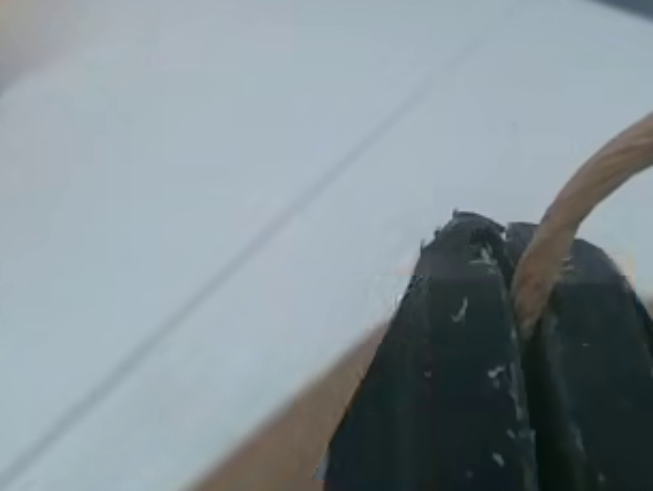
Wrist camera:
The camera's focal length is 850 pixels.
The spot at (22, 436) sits 293 mm from the camera.
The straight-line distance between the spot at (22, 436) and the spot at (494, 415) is 262 mm.
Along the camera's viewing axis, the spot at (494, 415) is 61 mm out.
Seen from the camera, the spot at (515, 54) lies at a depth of 499 mm.
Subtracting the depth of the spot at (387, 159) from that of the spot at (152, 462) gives -124 mm.
